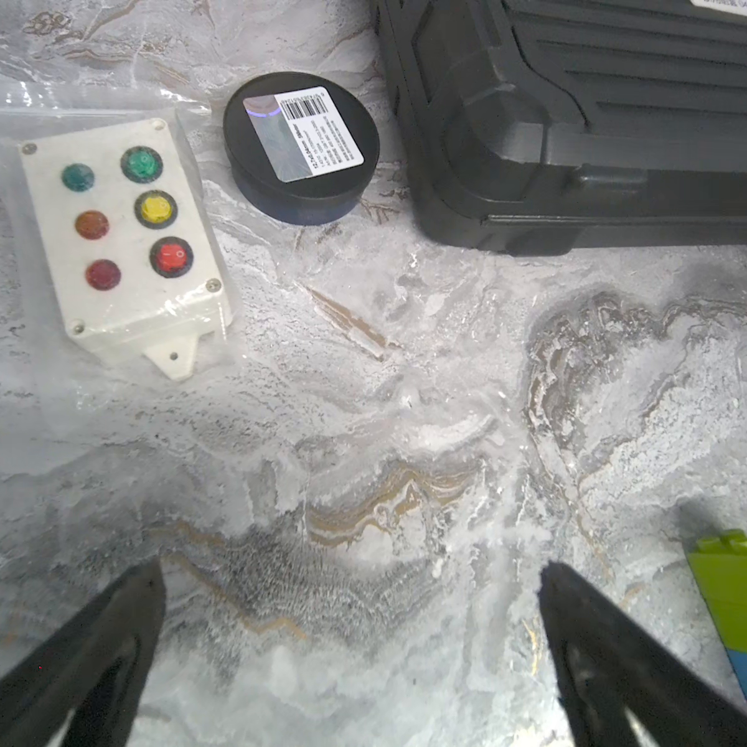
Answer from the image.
Operator: how far left right up down to get on the white button box at x=122, y=233
Use inches.
Robot: 3.5 to the left and 2.1 up
Operator: Is the white button box at x=122, y=233 still farther away than 6.2in along the line the tool tip is pointing?
Robot: no
